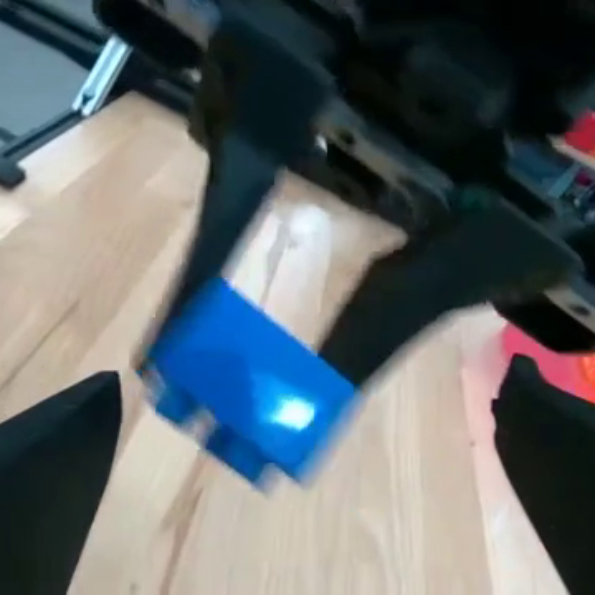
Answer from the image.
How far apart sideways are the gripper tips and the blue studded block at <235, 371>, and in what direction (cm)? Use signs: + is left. 1.3
